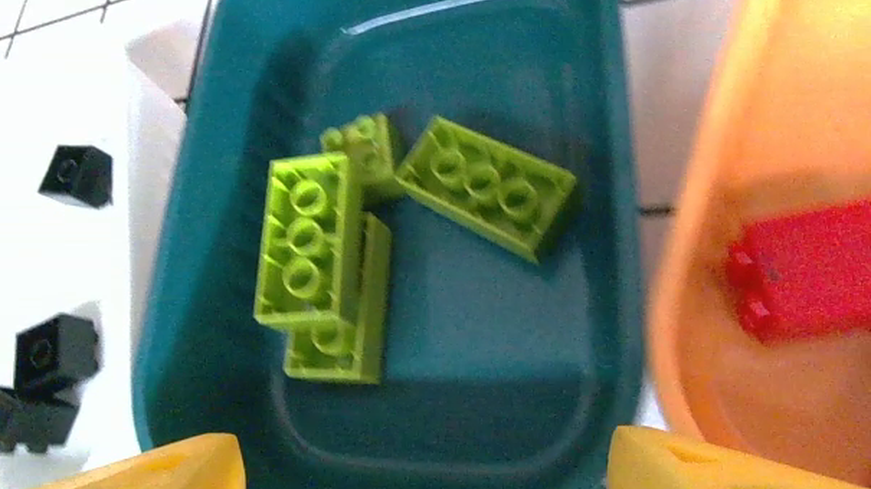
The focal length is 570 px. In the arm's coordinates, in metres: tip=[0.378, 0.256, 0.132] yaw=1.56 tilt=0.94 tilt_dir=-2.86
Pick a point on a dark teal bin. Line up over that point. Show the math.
Dark teal bin: pixel (526, 318)
Spot straight below the gripper: (545, 481)
Gap right in the picture ≈ -0.002 m
Gap up in the picture ≈ 0.057 m
Picture right, in the arm's axes = (cos(yaw), sin(yaw)) = (cos(1.56), sin(1.56)) = (0.011, 1.000)
Picture up, in the arm's axes = (-sin(yaw), cos(yaw)) = (-1.000, 0.011)
Move = gap right * picture right + gap up * picture up = -0.002 * (0.011, 1.000) + 0.057 * (-1.000, 0.011) = (-0.057, -0.001) m
Goal = tip + move = (0.378, 0.256) + (-0.057, -0.001) = (0.321, 0.255) m
Length of the move = sqrt((-0.057)^2 + (-0.001)^2) = 0.057 m
Already lined up (within 0.02 m)? 0.057 >= 0.02, so no
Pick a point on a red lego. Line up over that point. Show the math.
Red lego: pixel (806, 268)
Spot straight below the gripper: (545, 481)
Gap right in the picture ≈ 0.083 m
Gap up in the picture ≈ 0.052 m
Picture right, in the arm's axes = (cos(yaw), sin(yaw)) = (cos(1.56), sin(1.56)) = (0.011, 1.000)
Picture up, in the arm's axes = (-sin(yaw), cos(yaw)) = (-1.000, 0.011)
Move = gap right * picture right + gap up * picture up = 0.083 * (0.011, 1.000) + 0.052 * (-1.000, 0.011) = (-0.051, 0.084) m
Goal = tip + move = (0.378, 0.256) + (-0.051, 0.084) = (0.327, 0.340) m
Length of the move = sqrt((-0.051)^2 + 0.084^2) = 0.098 m
Already lined up (within 0.02 m)? 0.098 >= 0.02, so no
